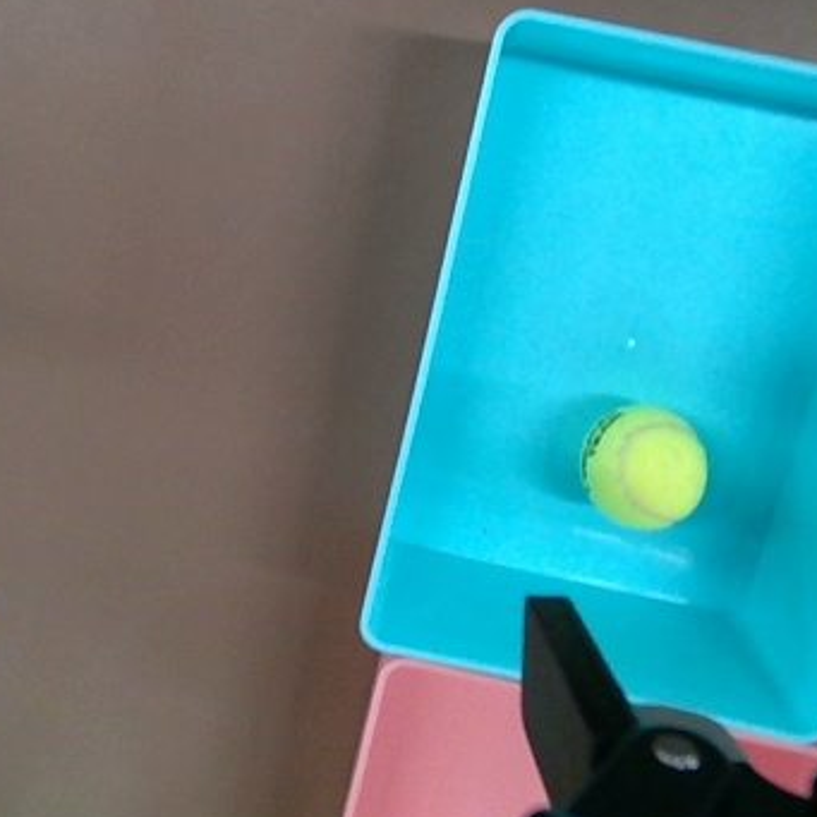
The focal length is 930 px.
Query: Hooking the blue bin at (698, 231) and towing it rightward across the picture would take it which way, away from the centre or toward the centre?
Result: away from the centre
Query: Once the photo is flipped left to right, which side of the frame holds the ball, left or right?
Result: left
